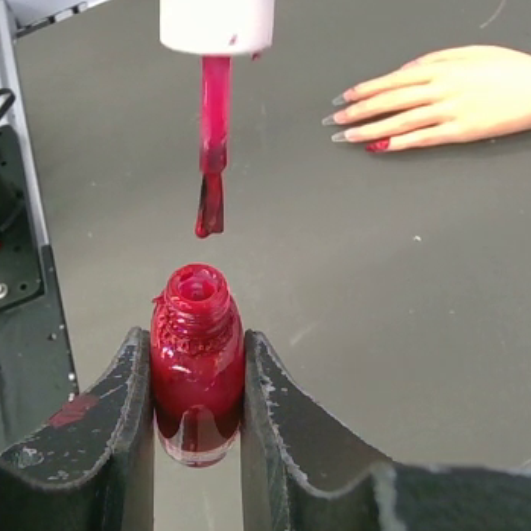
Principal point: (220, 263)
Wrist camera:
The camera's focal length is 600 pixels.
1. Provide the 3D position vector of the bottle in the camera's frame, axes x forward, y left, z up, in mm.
(114, 5, -13)
